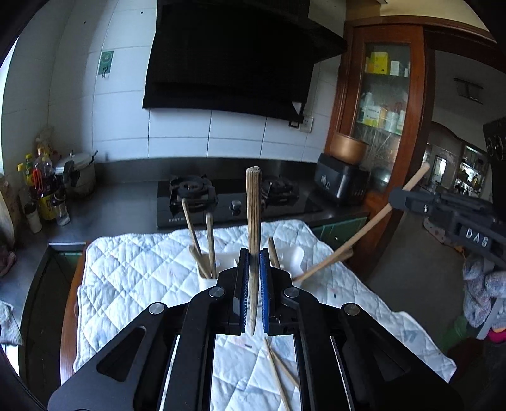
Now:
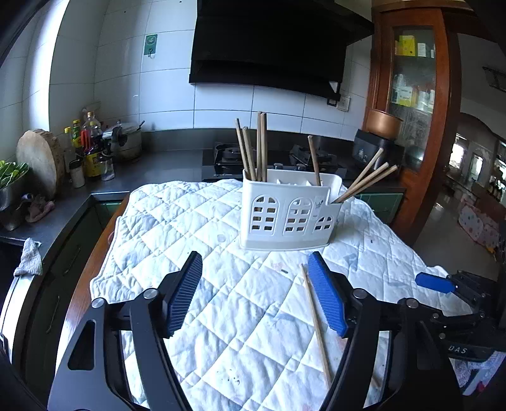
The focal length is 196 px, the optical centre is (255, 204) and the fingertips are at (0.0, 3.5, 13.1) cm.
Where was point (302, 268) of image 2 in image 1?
[265, 340]
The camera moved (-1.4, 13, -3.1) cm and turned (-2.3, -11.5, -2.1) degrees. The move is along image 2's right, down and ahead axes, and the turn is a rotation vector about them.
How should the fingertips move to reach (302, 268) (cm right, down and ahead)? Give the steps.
Match in image 1: (265, 340)
Lens distortion: too large to triangulate
Estimated depth ≈ 33.4 cm
Right of the camera ≈ 8.5 cm
Down from the camera ≈ 11.6 cm
From the fingertips = (right, down, depth) − fingertips = (8.5, 11.6, 33.4) − (0.0, 3.5, 13.1) = (8.5, 8.1, 20.3) cm
Would closing now pinch that exact spot? no
